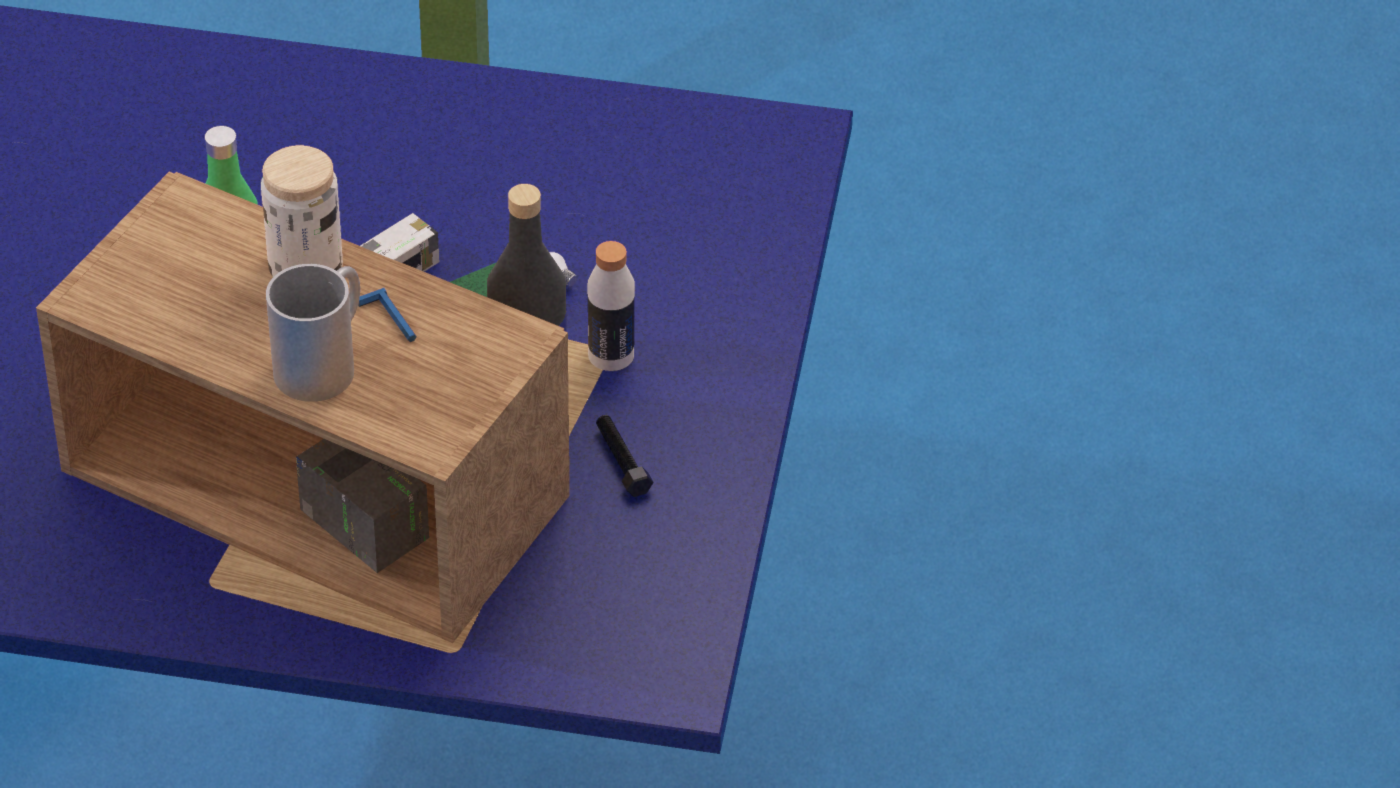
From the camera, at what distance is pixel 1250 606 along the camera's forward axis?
4766 millimetres

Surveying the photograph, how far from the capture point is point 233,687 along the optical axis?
15.235ft

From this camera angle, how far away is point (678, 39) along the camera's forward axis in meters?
5.535

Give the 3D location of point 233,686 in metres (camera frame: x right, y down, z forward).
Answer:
(-0.584, 0.366, 4.645)

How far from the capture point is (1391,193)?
17.462 ft

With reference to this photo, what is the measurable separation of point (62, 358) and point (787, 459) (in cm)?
158.5

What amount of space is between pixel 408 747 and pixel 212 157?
3.811 ft

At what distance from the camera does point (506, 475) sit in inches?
136.01

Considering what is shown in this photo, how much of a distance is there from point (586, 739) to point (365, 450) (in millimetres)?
1303

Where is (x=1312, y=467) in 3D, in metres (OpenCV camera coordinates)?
(0.816, 0.098, 4.941)

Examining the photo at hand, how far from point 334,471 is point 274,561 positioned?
0.110 m

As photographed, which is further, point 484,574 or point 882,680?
point 882,680

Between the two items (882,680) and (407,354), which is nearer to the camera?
(407,354)

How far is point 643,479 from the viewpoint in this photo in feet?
11.836

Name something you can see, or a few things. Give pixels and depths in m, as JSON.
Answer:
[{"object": "jar", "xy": [301, 209], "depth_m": 3.418}, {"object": "hex key", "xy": [390, 310], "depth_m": 3.469}]

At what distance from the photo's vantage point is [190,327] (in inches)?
136.20

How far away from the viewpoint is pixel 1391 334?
5120 millimetres

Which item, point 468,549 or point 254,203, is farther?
point 254,203
